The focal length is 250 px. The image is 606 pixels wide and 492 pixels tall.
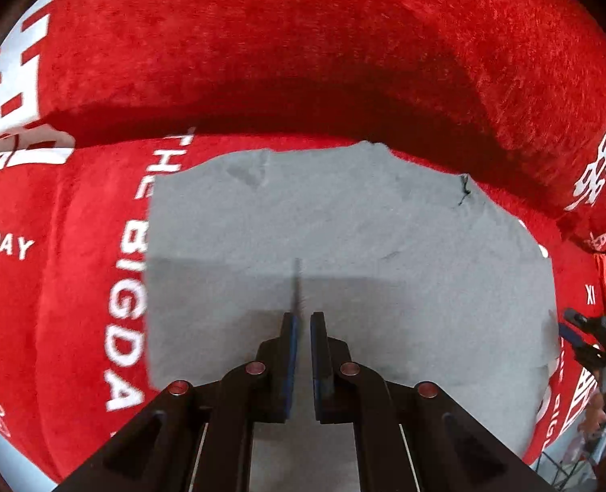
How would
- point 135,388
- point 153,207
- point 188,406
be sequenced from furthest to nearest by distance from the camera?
point 153,207, point 135,388, point 188,406

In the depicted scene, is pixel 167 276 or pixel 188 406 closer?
pixel 188 406

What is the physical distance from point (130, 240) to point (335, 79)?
0.207m

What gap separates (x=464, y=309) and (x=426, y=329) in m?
0.046

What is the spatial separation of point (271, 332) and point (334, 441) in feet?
0.285

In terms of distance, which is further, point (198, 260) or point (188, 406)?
point (198, 260)

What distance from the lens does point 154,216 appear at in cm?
17.3

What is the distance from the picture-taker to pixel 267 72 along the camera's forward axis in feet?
0.522

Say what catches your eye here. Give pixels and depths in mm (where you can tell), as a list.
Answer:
- red cushion (601, 174)
- red sofa backrest (303, 62): 150 mm
- grey garment (343, 231): 181 mm
- red plush sofa seat (89, 231)

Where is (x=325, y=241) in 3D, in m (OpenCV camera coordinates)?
(0.016, -0.003, 0.176)

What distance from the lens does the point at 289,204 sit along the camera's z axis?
18.0cm

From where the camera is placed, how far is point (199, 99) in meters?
0.179

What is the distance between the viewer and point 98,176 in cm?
19.2

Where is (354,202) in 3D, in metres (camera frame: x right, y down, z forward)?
(0.040, -0.034, 0.190)

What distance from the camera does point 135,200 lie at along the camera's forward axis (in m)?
0.181

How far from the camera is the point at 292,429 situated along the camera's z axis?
0.414 ft

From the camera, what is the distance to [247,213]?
17.5 cm

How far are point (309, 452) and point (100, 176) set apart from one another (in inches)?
12.23
